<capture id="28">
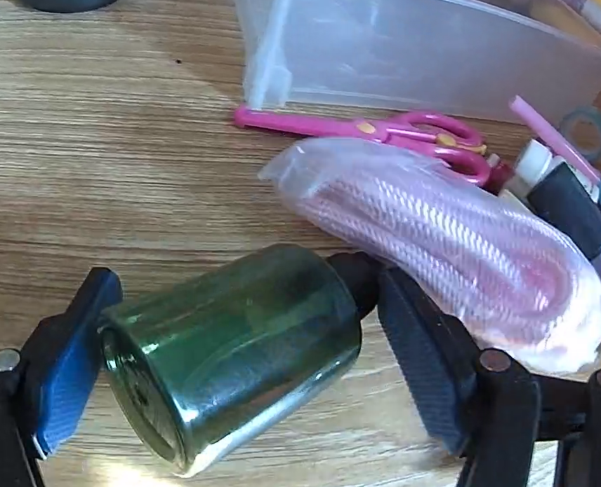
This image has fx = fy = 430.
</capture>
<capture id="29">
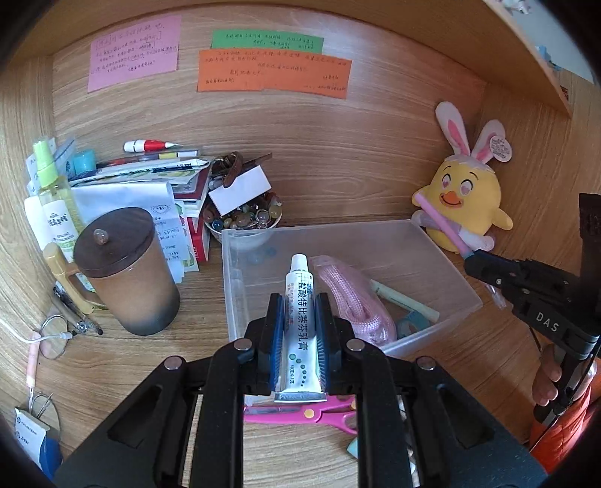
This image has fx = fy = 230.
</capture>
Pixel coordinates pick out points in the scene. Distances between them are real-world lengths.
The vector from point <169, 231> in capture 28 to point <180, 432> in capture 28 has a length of 8.8cm.
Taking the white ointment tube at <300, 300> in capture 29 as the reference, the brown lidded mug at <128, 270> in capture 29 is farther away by 3.6cm.
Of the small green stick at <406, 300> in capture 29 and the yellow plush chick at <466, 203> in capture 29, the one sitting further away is the yellow plush chick.
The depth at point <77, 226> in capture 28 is 13.8cm.
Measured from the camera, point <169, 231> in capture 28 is 14.9cm away.
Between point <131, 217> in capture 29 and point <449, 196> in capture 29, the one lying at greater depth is point <449, 196> in capture 29.
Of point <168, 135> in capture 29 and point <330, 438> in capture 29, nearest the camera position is point <330, 438> in capture 29.
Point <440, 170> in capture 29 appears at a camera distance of 36.2cm.
